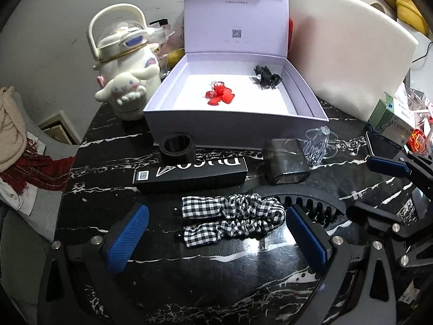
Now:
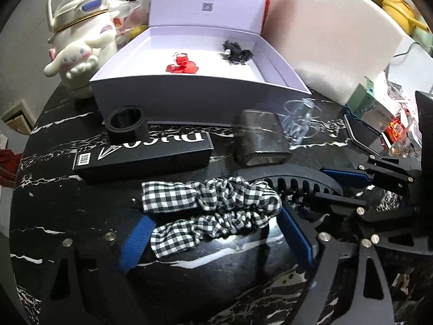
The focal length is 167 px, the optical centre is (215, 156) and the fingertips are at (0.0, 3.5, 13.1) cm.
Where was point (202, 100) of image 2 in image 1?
[239, 130]
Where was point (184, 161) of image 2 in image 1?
[225, 180]
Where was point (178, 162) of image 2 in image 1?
[220, 180]
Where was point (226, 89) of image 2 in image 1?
[258, 122]
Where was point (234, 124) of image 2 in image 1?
[264, 148]
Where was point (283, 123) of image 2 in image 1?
[306, 147]
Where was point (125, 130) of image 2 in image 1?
[178, 154]
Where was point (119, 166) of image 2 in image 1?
[173, 183]
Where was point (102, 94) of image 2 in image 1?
[154, 122]
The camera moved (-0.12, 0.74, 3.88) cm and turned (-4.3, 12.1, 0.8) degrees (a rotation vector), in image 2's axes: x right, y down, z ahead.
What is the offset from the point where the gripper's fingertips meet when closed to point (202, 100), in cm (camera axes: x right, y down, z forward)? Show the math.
Same point in image 1: (239, 130)
Lens distortion: too large to triangulate
Depth ≈ 14.9 cm
Right of the camera ≈ -1.2 cm
Down from the camera ≈ -5.2 cm
Offset = (right, down, depth) - fingertips = (-1.2, -5.2, 14.9) - (0.0, 3.5, 13.1) = (-1.2, -8.7, 1.8) cm
If I closed now, would that point be between the fingertips? no
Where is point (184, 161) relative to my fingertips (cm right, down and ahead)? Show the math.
Same point in image 1: (225, 180)
Lens distortion: small
With the camera's turn undone = (225, 180) rotated by (4.3, -12.1, -0.8) degrees = (190, 168)
Disparity in y = 168 - 161 = 7 px, too small to triangulate
Depth ≈ 12.9 cm
Right of the camera = (x - centre x) * depth / focal length = (184 - 215) * 12.9 / 167 = -2.4 cm
Down from the camera = (y - centre y) * depth / focal length = (161 - 156) * 12.9 / 167 = 0.4 cm
Offset = (right, down, depth) - fingertips = (-2.4, 0.4, 12.9) - (0.0, 3.5, 13.1) = (-2.4, -3.1, -0.2) cm
If I closed now, would that point be between the fingertips? no
